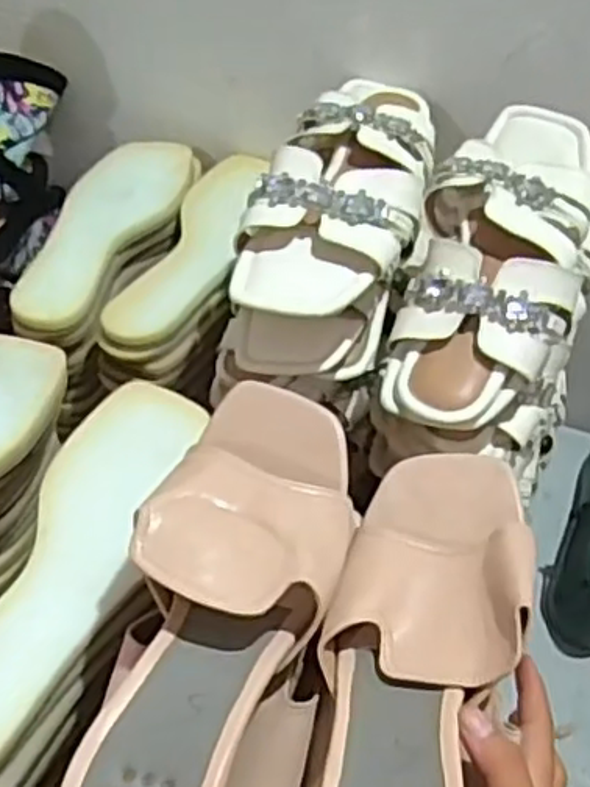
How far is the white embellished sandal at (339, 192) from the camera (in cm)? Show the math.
Edges: (364, 79), (308, 316)
Real size ~ 15.9 cm
Size in pixels = sqrt((364 - 308)**2 + (316 - 79)**2) = 244 px
Focal length ~ 900 px
Depth = focal length * real size / size in pixels = 900 * 15.9 / 244 = 58.6 cm
